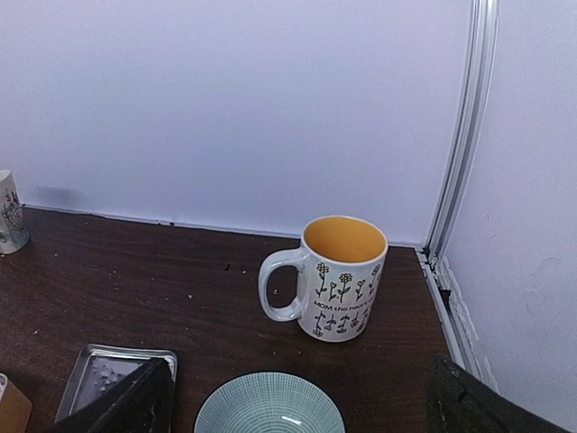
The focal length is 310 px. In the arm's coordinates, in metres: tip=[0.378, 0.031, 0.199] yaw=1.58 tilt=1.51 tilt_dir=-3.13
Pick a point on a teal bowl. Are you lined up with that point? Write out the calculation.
Teal bowl: pixel (267, 401)
Where the gripper would land if lowered vertically: below the image
Gap right in the image: about -0.018 m
Gap up in the image: about 0.071 m
Image right, in the arm's axes = (cos(yaw), sin(yaw)) = (cos(1.58), sin(1.58)) = (-0.009, 1.000)
Image up, in the arm's axes = (-sin(yaw), cos(yaw)) = (-1.000, -0.009)
Move = gap right * image right + gap up * image up = -0.018 * (-0.009, 1.000) + 0.071 * (-1.000, -0.009) = (-0.071, -0.019) m
Target = tip + move = (0.378, 0.031) + (-0.071, -0.019) = (0.307, 0.012) m
Length of the move = sqrt((-0.071)^2 + (-0.019)^2) = 0.073 m
Lined up (within 0.02 m)? 0.073 >= 0.02, so no
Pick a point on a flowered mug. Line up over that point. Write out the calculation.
Flowered mug: pixel (329, 310)
Where the gripper would land if lowered vertically: below the image
Gap right in the image: about 0.038 m
Gap up in the image: about 0.160 m
Image right, in the arm's axes = (cos(yaw), sin(yaw)) = (cos(1.58), sin(1.58)) = (-0.009, 1.000)
Image up, in the arm's axes = (-sin(yaw), cos(yaw)) = (-1.000, -0.009)
Move = gap right * image right + gap up * image up = 0.038 * (-0.009, 1.000) + 0.160 * (-1.000, -0.009) = (-0.160, 0.037) m
Target = tip + move = (0.378, 0.031) + (-0.160, 0.037) = (0.218, 0.068) m
Length of the move = sqrt((-0.160)^2 + 0.037^2) = 0.164 m
Lined up already (within 0.02 m)? 0.164 >= 0.02, so no
